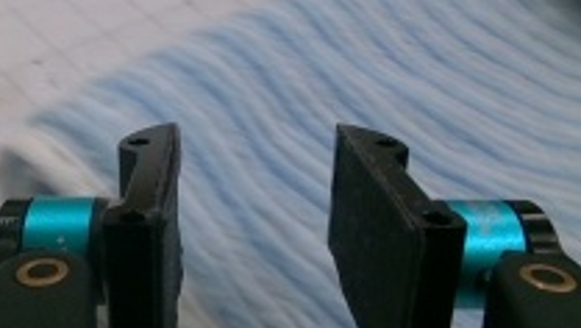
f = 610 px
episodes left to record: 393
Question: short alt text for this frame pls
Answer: Open black gripper jaws over striped fabric

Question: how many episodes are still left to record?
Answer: There are 393 episodes left to record.

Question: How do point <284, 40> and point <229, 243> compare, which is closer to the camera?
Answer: Point <229, 243>.

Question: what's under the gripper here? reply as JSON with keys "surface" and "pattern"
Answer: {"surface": "cloth", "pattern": "blue and white stripes"}

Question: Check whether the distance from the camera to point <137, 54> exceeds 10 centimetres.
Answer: Yes.

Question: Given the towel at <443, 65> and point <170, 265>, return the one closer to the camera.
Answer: Point <170, 265>.

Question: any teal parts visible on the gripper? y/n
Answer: Yes, on both sides

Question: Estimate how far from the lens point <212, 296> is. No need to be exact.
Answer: 12 centimetres.

